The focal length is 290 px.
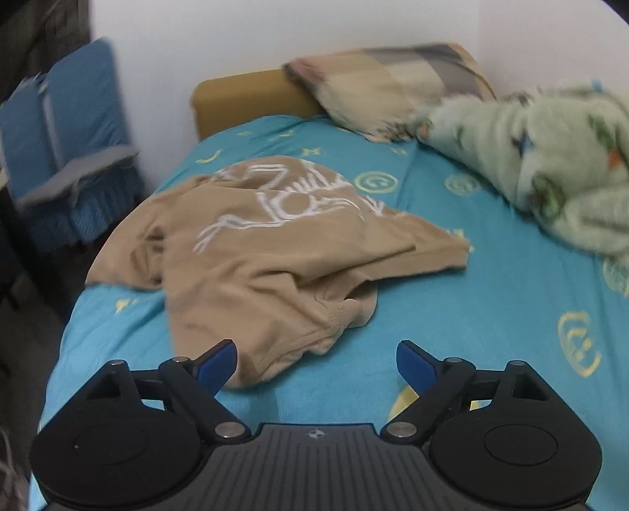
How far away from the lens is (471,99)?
0.487 m

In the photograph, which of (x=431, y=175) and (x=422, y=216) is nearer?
(x=422, y=216)

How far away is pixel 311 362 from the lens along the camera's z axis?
0.204 meters

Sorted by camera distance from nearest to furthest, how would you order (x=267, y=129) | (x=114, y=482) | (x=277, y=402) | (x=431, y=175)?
(x=114, y=482)
(x=277, y=402)
(x=431, y=175)
(x=267, y=129)

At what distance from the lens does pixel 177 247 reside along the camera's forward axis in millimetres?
232

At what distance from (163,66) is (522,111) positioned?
1110 millimetres

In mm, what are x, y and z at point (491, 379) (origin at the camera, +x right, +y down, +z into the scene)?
(60, 36, 84)

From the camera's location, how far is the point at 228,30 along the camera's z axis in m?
0.714

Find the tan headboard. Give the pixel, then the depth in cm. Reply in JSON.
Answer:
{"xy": [243, 98], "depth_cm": 78.1}

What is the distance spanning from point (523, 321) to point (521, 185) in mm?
238

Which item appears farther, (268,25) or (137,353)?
(268,25)

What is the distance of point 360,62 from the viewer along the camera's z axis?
69.2 centimetres

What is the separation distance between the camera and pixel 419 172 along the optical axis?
19.43 inches

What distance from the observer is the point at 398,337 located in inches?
8.53

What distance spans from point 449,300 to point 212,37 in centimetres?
109.0

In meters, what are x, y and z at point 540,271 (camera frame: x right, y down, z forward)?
(0.280, -0.004, 0.289)

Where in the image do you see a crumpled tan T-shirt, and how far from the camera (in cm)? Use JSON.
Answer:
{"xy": [267, 251], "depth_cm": 21.5}

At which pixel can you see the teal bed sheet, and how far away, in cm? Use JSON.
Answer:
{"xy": [472, 306], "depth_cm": 24.1}

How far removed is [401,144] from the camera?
25.21 inches

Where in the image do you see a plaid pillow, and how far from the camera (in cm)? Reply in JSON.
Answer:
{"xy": [393, 82], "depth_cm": 67.5}

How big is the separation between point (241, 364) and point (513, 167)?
462mm
